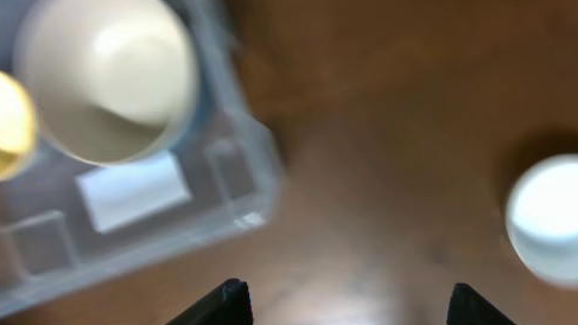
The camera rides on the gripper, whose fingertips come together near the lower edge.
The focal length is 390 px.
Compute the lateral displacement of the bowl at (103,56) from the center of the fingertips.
Left: 25.2 cm.
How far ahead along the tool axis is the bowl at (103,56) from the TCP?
33.7 cm.
